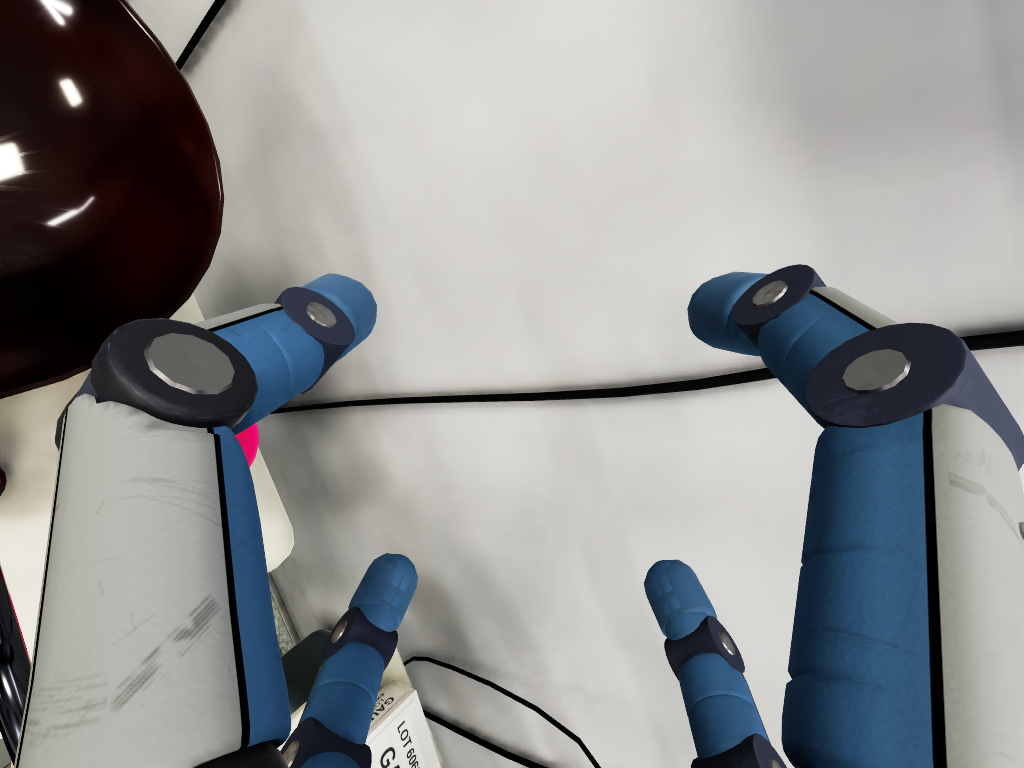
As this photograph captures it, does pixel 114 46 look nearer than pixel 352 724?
No

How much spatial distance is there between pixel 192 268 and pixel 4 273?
99 millimetres

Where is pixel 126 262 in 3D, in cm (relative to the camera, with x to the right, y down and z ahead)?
(-23.2, -7.3, 27.2)

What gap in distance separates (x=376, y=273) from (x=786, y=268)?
417mm

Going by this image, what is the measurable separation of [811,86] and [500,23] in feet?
0.65

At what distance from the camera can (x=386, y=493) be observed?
569 millimetres

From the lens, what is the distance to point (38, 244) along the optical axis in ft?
0.87

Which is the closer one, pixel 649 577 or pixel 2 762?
pixel 649 577

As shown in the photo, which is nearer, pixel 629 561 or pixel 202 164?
pixel 202 164

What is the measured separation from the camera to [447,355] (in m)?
0.43

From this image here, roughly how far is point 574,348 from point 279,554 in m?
0.28

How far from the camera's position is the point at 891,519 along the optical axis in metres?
0.04

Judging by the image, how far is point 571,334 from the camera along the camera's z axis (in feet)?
1.11

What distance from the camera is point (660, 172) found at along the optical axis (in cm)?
27.0

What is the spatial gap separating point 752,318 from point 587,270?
0.24 metres

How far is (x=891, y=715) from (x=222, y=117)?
2.306ft

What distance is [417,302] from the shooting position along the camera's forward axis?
42.9 centimetres

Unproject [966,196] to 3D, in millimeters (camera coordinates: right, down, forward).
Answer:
(201, -83, 200)

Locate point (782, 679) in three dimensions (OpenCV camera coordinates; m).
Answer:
(0.194, 0.212, 0.324)

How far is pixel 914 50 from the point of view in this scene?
0.641 feet

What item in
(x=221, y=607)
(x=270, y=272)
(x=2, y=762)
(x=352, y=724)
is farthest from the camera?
(x=2, y=762)

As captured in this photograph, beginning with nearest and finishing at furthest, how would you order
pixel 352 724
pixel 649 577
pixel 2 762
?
pixel 352 724, pixel 649 577, pixel 2 762

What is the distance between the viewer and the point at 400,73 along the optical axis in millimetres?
359
